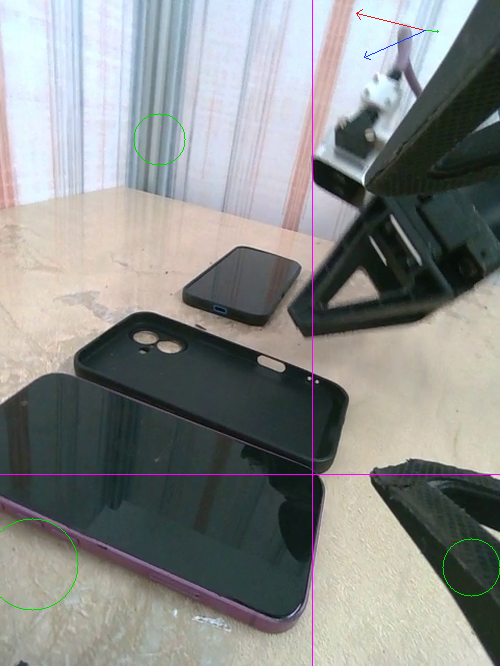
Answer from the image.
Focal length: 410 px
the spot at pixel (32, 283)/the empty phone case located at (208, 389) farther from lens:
spot at pixel (32, 283)
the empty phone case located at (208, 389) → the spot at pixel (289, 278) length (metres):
0.20
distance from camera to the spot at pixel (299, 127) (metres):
0.61
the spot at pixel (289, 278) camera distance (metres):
0.39
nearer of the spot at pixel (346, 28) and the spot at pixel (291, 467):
spot at pixel (291, 467)
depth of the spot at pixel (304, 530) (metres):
0.16
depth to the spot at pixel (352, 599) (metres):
0.14
